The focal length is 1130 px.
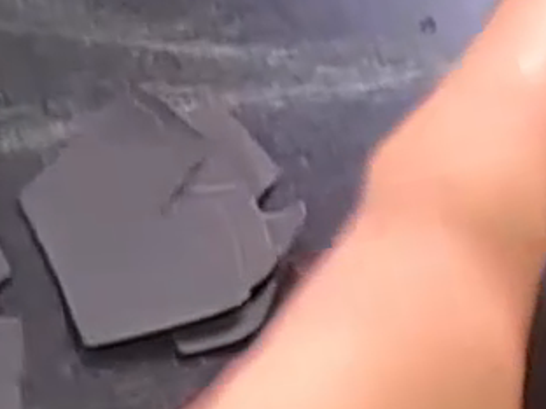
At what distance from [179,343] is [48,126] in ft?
0.34

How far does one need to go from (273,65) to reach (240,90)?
16 mm

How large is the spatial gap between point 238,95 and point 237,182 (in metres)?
0.04

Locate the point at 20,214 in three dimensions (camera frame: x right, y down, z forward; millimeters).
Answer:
(-82, 3, 376)

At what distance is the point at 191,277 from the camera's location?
34.6 centimetres

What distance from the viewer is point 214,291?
34.3cm

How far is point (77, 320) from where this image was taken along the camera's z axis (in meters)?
0.35

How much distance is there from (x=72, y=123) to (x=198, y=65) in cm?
4.8

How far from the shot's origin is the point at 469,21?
1.295 feet

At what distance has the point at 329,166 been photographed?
37.3cm

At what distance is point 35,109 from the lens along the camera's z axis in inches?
15.80

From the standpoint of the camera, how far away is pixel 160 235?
359mm

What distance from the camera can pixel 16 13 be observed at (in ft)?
1.42

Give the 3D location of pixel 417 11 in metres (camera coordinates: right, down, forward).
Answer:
(0.053, -0.070, 0.405)

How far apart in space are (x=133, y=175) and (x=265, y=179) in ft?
0.14

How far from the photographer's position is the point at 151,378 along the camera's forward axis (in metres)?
0.34

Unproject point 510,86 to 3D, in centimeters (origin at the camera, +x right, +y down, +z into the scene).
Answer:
(5.4, -2.7, 25.3)
